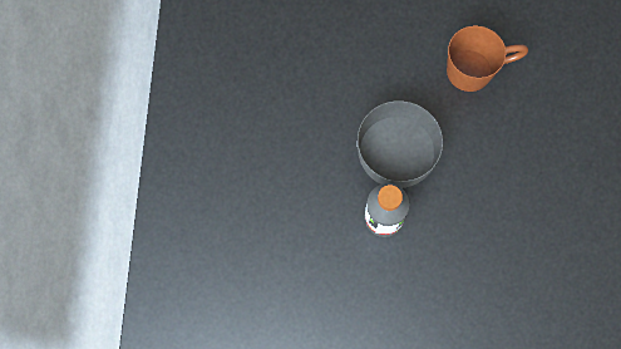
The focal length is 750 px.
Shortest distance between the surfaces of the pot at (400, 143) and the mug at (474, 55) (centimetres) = 7
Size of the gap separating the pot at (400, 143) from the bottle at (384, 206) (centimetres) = 1
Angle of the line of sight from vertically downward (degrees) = 17
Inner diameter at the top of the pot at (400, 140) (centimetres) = 11
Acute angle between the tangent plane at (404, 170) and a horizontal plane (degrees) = 0
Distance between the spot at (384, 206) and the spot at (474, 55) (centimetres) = 32
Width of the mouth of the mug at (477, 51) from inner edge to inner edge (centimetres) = 8
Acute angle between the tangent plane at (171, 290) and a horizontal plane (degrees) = 0
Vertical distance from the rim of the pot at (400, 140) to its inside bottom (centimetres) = 5
